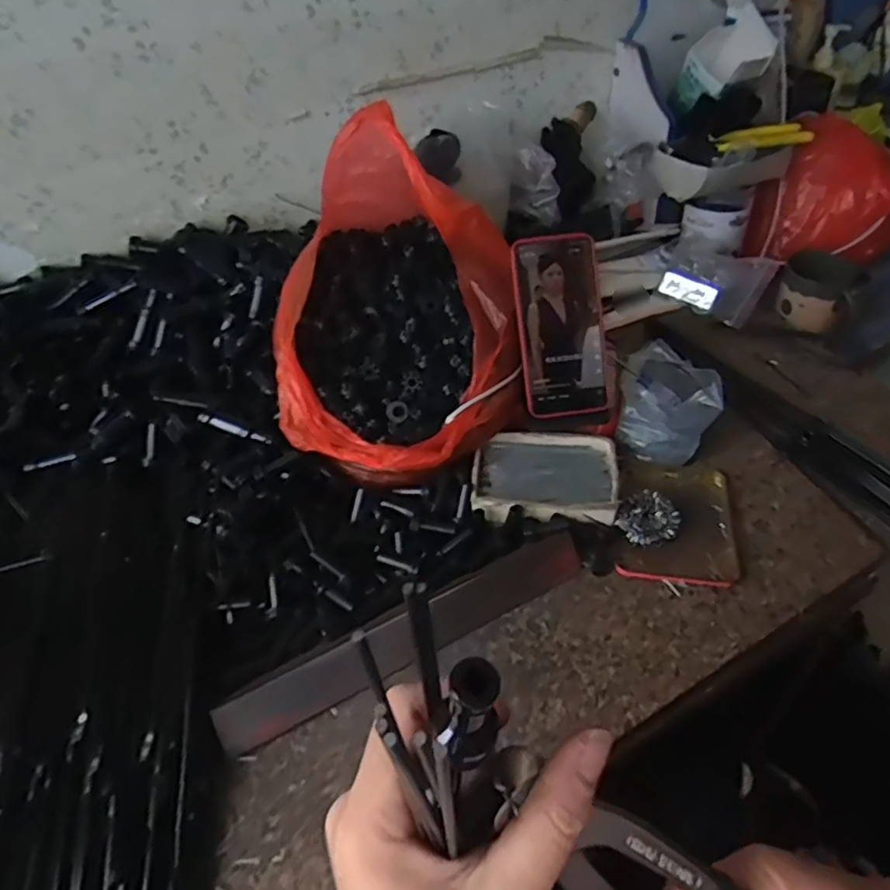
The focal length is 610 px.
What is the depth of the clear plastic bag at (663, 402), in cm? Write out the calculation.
Endpoints: (659, 339), (660, 465)
Physical span ≈ 12.6 cm
Apparent span = √((660 - 659)² + (465 - 339)²) = 126 px
Depth = focal length · physical span / apparent span = 610 · 12.6 / 126 = 61.0 cm
